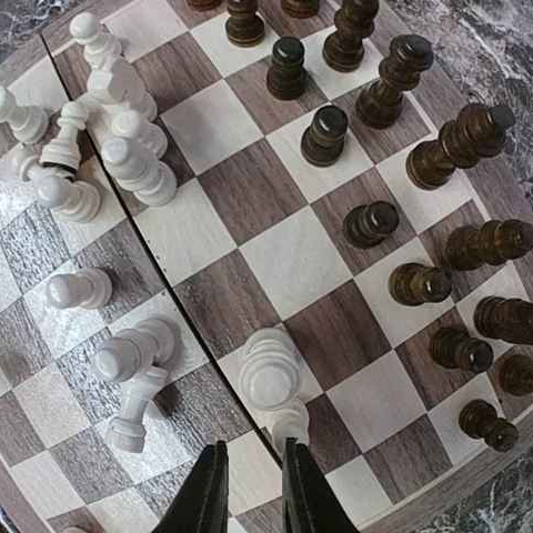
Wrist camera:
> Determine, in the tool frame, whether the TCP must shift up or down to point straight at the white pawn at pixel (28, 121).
up
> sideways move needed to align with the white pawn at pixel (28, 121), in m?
left: 0.093 m
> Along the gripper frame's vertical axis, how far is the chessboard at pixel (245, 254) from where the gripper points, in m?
up: 0.033 m
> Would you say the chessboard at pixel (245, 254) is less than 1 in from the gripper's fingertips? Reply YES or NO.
NO
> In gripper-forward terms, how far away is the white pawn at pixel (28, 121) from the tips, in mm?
about 80 mm
